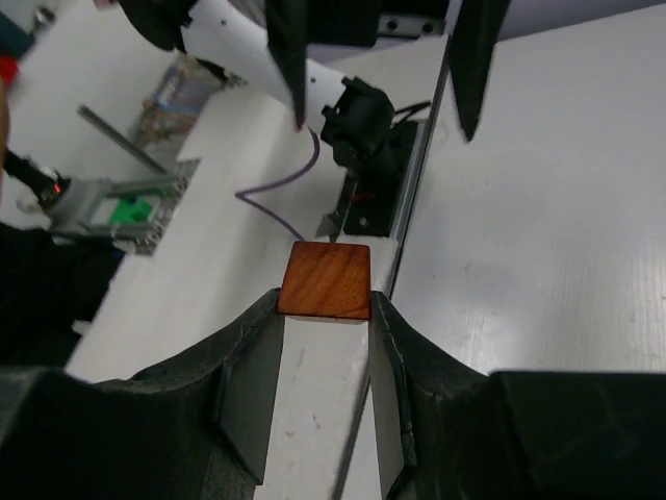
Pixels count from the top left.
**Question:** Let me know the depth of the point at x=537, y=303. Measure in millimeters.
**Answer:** approx. 413 millimeters

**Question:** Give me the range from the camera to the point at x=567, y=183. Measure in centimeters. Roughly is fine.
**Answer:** approx. 46 centimeters

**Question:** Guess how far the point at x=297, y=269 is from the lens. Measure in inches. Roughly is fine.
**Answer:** approx. 6 inches

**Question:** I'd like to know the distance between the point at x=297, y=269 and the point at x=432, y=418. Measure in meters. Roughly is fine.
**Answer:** approx. 0.10 meters

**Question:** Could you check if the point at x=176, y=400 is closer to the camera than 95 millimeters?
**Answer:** yes

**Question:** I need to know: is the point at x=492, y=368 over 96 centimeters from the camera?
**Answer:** no

